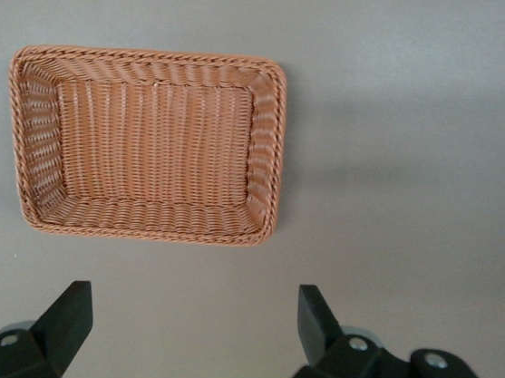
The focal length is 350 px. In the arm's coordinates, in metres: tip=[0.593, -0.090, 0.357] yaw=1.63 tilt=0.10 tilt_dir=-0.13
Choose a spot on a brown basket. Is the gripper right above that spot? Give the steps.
Brown basket: at (149, 144)
Spot straight below the gripper: (215, 167)
Offset right in the picture ≈ -0.095 m
Offset up in the picture ≈ 0.035 m
Picture right, in the arm's axes = (cos(yaw), sin(yaw)) = (cos(1.63), sin(1.63)) = (-0.059, 0.998)
Picture up, in the arm's axes = (-sin(yaw), cos(yaw)) = (-0.998, -0.059)
Move = offset right × picture right + offset up × picture up = -0.095 × (-0.059, 0.998) + 0.035 × (-0.998, -0.059) = (-0.029, -0.097) m
Goal = tip + move = (0.593, -0.090) + (-0.029, -0.097) = (0.564, -0.187) m
Length of the move = √((-0.029)² + (-0.097)²) = 0.101 m
Lined up (within 0.02 m)? 0.101 ≥ 0.02, so no
